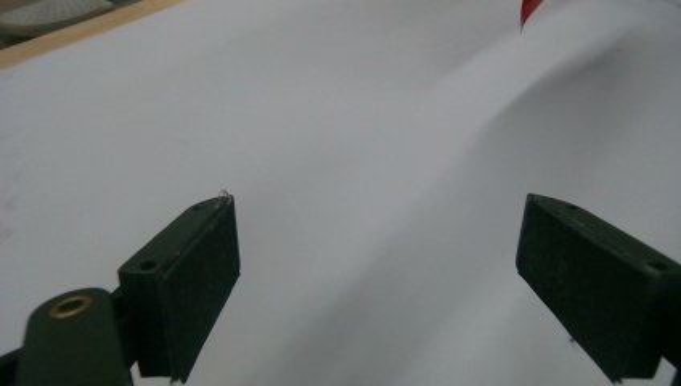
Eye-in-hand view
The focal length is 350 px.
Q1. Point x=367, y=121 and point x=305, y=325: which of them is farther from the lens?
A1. point x=367, y=121

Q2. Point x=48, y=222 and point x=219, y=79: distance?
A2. about 14.4 centimetres

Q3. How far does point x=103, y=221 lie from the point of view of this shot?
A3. about 19.0 centimetres

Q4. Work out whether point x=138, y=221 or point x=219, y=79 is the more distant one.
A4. point x=219, y=79

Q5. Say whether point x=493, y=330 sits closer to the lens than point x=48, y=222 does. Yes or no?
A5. yes

